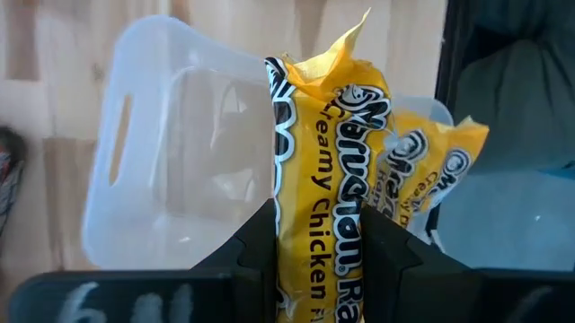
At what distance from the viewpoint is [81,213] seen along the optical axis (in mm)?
225

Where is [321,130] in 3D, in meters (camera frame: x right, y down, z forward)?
(0.009, -0.010, 0.083)

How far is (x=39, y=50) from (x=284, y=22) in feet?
0.590

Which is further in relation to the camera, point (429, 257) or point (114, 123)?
point (114, 123)

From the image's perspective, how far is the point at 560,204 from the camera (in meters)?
1.155

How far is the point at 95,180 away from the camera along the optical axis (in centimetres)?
22.4

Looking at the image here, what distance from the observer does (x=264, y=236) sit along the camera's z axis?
74mm

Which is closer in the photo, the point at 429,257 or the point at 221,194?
the point at 429,257

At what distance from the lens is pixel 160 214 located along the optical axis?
0.237 metres

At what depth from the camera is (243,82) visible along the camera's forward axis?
23.5cm

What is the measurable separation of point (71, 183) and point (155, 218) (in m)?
0.067

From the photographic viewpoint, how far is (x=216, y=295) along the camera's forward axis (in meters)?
0.035

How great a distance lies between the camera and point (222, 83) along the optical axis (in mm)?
232

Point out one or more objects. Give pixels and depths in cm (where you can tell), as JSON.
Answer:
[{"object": "yellow Creamy Chicken packet", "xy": [328, 179], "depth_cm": 8.2}, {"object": "clear tub", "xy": [171, 153]}]

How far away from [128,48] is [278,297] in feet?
0.714

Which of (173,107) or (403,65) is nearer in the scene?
(173,107)

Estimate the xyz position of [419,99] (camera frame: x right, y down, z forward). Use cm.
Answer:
(11.9, -6.0, 26.6)
